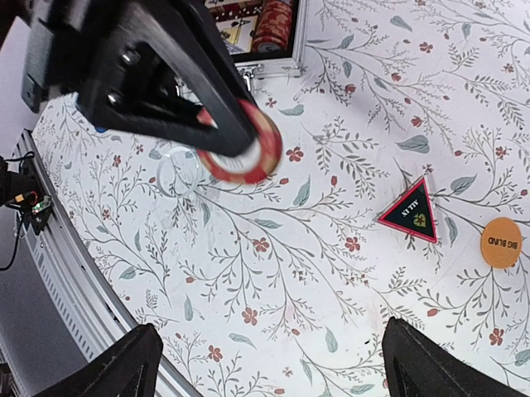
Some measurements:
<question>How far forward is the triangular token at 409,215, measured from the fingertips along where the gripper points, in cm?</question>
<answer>14.1 cm</answer>
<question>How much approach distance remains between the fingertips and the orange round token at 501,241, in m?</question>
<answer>0.099 m</answer>
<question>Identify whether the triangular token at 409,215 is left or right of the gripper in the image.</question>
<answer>right</answer>
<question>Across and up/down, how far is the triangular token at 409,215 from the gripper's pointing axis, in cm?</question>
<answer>12.8 cm to the right, then 2.7 cm down</answer>
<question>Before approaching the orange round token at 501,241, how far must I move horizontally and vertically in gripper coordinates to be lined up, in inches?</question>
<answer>8.6 in to the right, then 1.4 in down</answer>
